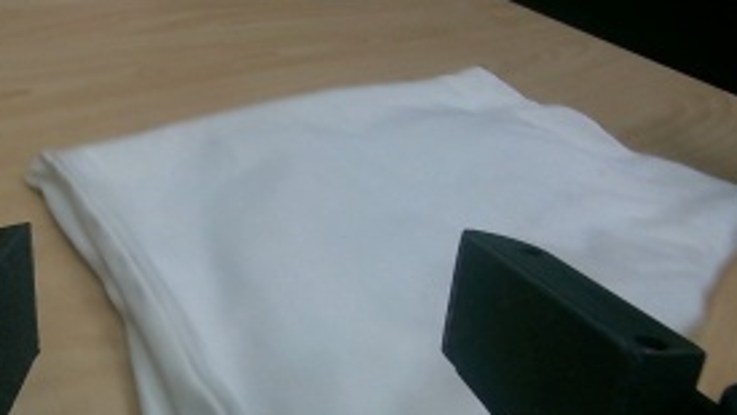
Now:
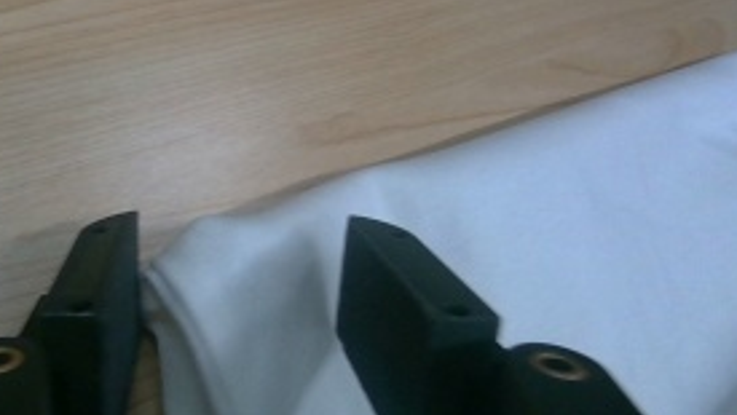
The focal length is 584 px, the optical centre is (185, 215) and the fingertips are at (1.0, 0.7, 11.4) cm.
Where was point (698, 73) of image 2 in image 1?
[421, 82]
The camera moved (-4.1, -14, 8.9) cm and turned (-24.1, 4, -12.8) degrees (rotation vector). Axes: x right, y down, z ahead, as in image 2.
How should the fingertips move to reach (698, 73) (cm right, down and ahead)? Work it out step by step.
Same point in image 1: (421, 82)
Lens distortion: small
Corrected for the turn = (421, 82) rotated by (24.1, -4, 12.8) degrees = (471, -145)
Disparity in x = 471 - 698 = -227 px
Pixels from centre = 471 - 185 = 286 px
Depth = (focal length * move right - pixels from centre * move ahead) / disparity = (584 * (-4.1) - 286 * 8.9) / (-227) = (-2394.4 - 2545.4) / (-227) = -4939.8 / (-227) = 21.8 cm
Right of the camera: about 19.4 cm
Down from the camera: about -5.4 cm
Offset = (right, down, depth) - fingertips = (19.4, -5.4, 21.8) - (1.0, 0.7, 11.4) = (18.4, -6.1, 10.4) cm
Would the fingertips close on that exact spot? no
